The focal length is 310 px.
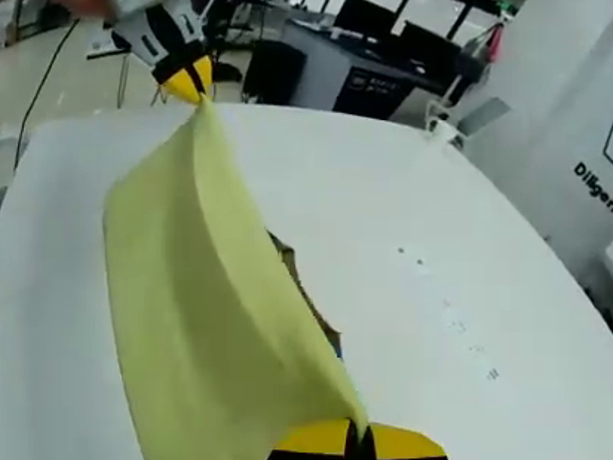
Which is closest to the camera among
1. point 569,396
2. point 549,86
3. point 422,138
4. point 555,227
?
point 569,396

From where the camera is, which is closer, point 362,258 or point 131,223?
point 131,223

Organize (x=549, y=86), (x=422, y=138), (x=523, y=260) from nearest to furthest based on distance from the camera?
(x=523, y=260)
(x=422, y=138)
(x=549, y=86)

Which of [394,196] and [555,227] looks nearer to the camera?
[394,196]

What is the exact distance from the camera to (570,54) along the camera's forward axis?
141.8cm

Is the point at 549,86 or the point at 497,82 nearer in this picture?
the point at 549,86

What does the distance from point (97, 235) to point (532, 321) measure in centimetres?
67.9

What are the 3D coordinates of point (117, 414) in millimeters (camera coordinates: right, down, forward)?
(-166, 142, 195)

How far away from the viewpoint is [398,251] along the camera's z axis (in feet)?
1.483

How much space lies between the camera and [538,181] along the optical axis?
6.480 feet

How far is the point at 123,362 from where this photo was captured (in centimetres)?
22.7

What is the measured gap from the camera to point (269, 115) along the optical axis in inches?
26.42

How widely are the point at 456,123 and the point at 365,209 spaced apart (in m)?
2.217

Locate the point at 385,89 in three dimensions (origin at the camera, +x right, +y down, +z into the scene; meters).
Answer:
(0.550, -1.084, 2.171)

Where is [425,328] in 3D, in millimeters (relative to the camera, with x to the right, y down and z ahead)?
(147, 122, 357)

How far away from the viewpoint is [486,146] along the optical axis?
2.239m

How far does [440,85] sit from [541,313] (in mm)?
2320

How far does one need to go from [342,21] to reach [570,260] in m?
2.756

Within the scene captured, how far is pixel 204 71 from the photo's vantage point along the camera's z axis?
28.3cm

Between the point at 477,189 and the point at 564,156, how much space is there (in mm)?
1837

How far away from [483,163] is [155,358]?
269.5 centimetres

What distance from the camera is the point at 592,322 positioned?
1.695ft

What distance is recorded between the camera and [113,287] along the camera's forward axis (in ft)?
0.897
